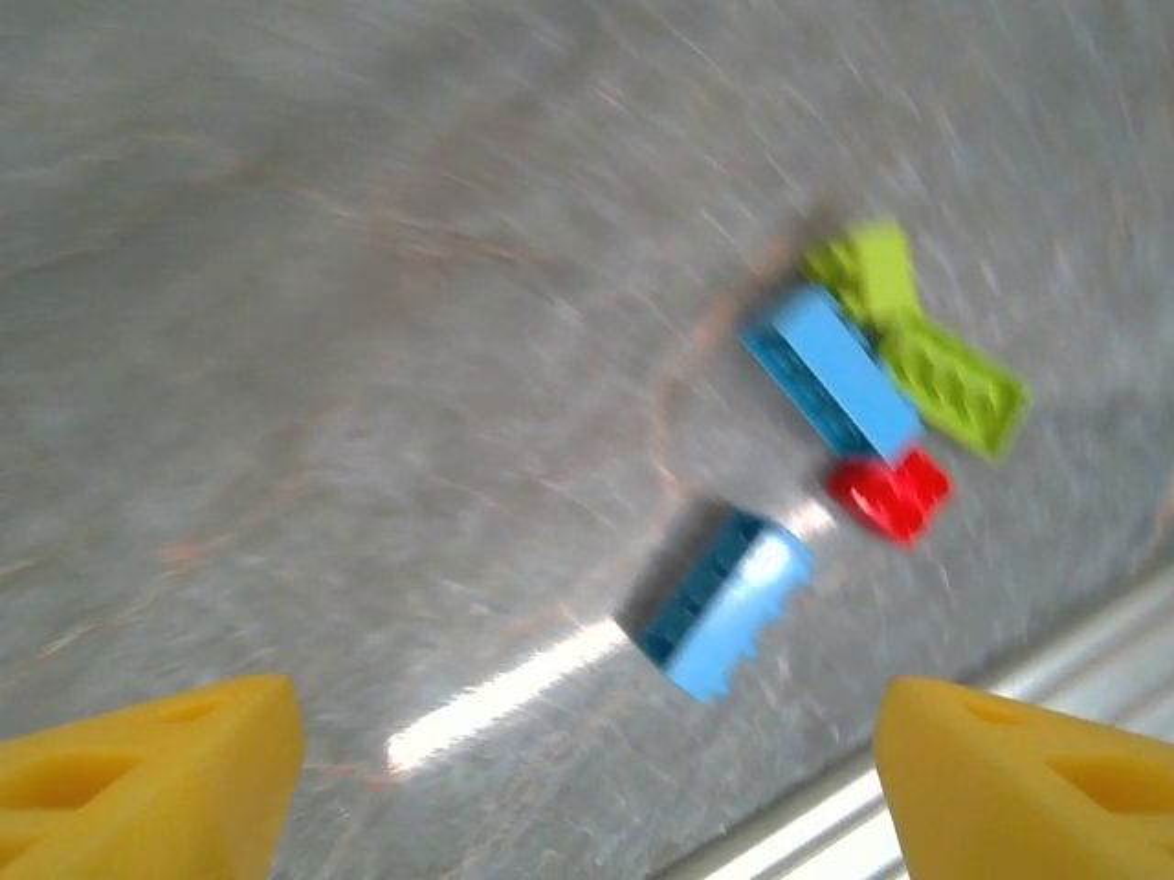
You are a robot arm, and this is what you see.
Question: Please tell me the depth of the red brick as seen from the camera. Answer in centimeters.
Answer: 26.4

Question: Measure the width of the red brick from the image. Answer in centimeters.
Answer: 3.4

